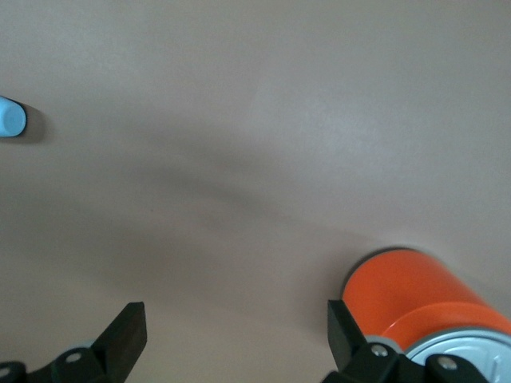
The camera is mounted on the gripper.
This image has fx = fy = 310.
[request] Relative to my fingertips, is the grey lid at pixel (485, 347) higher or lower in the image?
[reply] lower
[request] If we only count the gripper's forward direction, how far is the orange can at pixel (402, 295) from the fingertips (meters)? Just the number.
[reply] 0.195
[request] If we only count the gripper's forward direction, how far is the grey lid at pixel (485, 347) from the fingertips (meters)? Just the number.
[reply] 0.120
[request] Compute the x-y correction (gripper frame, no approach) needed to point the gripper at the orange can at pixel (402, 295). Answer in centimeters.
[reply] 18.7 right, 8.7 down
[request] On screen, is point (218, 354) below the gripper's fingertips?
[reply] yes
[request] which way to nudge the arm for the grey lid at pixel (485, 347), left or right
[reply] right
